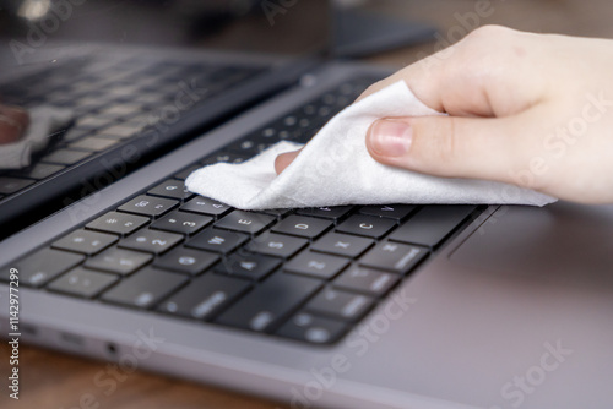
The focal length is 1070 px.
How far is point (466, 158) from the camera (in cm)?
40.1
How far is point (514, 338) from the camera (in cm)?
35.0
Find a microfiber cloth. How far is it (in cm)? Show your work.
Position in the image: (347, 169)
Opposite edges: (189, 176), (553, 198)
Size in the image = √((553 - 189)² + (198 - 176)²) = 365 px
Physical size ≈ 14.5 cm
Depth = focal length · physical size / size in the image = 1070 · 14.5 / 365 = 42.5 cm
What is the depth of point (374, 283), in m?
0.376
